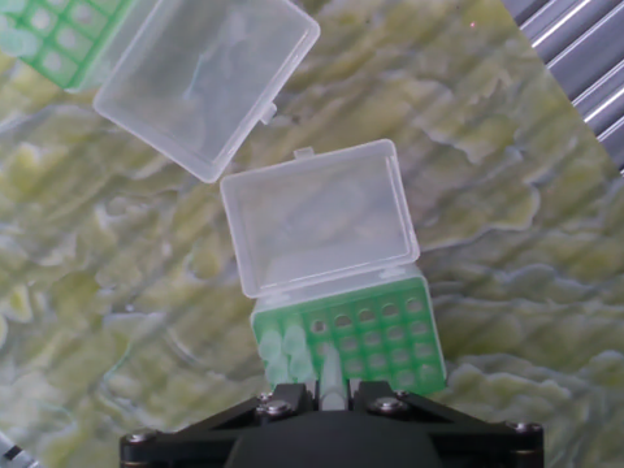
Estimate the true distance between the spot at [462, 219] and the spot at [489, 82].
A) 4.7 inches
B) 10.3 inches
A) 4.7 inches
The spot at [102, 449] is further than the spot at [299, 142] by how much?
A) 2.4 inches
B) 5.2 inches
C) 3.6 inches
C) 3.6 inches
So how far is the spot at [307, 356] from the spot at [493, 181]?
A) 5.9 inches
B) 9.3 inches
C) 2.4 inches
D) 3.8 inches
B) 9.3 inches
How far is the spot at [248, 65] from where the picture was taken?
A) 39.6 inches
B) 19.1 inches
B) 19.1 inches
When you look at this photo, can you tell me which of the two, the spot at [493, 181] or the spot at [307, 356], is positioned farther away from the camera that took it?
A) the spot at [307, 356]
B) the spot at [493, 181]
B) the spot at [493, 181]
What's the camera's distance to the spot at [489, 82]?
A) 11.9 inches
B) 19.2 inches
B) 19.2 inches
